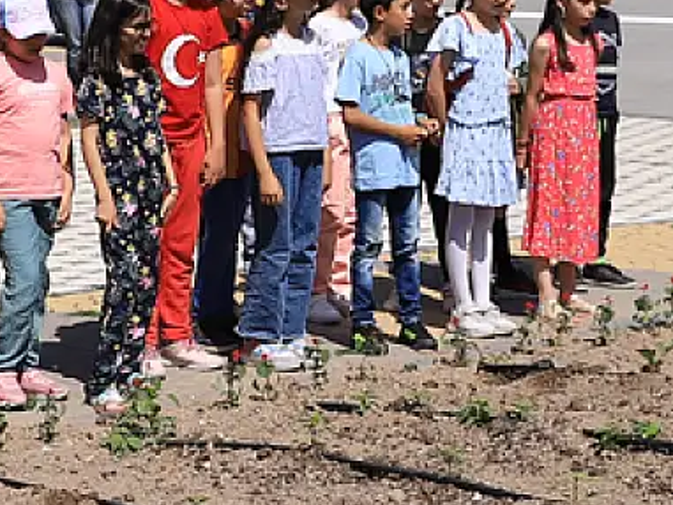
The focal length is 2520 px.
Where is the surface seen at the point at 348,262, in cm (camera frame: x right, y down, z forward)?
(5, 4, 1105)

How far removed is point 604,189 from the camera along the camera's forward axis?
39.7 ft

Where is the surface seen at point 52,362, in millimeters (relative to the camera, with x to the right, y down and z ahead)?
(-1162, 451, 10278)

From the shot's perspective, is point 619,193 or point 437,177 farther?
point 619,193

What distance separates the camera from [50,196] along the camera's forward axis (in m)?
9.24

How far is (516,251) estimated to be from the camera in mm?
12688

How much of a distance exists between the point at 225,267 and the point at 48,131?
4.87 ft

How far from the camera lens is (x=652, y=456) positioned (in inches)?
335

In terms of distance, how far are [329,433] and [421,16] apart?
8.27 feet

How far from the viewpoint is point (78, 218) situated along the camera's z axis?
14.5 m

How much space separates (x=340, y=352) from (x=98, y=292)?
200 cm

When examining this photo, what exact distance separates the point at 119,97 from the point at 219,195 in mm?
1003

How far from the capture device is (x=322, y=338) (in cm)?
1074

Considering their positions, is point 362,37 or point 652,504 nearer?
point 652,504

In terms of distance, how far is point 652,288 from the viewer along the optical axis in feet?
39.1

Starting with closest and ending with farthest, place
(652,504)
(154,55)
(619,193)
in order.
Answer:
(652,504)
(154,55)
(619,193)

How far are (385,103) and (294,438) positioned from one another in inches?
75.2

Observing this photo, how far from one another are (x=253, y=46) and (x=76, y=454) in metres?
2.00

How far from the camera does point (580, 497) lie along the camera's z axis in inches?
315

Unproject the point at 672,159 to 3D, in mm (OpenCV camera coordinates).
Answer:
(2269, -626, 17132)

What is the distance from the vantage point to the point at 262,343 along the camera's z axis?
10.1 m

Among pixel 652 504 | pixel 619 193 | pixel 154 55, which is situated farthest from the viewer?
pixel 619 193

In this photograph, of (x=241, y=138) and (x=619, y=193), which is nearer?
(x=241, y=138)
